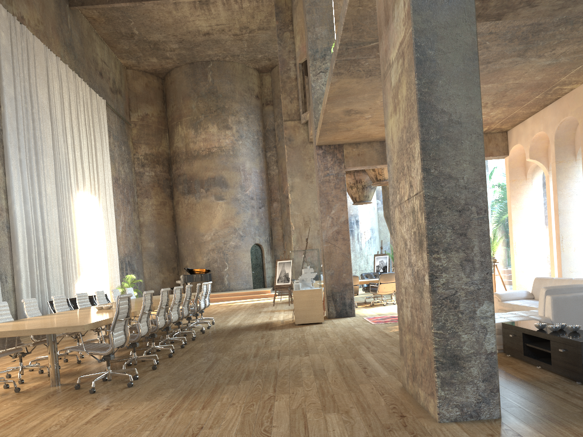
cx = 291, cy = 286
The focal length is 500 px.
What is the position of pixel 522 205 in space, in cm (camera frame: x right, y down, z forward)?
(518, -180, 1120)

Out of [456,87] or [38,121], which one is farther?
[38,121]

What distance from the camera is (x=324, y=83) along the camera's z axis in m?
11.0

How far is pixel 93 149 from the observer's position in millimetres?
18779

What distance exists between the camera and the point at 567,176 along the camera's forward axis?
9255 millimetres

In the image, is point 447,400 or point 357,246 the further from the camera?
point 357,246

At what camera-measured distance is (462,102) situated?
3448mm

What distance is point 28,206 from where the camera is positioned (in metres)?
13.7

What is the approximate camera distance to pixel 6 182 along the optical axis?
1304 centimetres

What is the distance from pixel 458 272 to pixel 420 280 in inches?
12.2

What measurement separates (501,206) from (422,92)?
2785cm

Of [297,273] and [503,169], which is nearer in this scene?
[503,169]

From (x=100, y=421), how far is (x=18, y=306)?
34.3ft

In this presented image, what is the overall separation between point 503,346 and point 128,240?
65.2ft

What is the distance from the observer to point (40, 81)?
1503 cm

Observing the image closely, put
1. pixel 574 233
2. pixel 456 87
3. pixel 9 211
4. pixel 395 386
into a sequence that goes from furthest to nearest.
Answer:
pixel 9 211, pixel 574 233, pixel 395 386, pixel 456 87

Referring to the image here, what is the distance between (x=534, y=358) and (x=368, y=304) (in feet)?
30.9

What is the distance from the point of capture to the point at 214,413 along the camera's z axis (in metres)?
4.20

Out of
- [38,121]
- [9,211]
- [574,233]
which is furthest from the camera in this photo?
[38,121]

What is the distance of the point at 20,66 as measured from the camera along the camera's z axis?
13937 millimetres

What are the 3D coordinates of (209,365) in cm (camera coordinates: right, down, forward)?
(-107, 103, 651)

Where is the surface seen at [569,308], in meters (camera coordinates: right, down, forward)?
(3.25, 0.26, 5.84)

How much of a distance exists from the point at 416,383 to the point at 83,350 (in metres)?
3.51
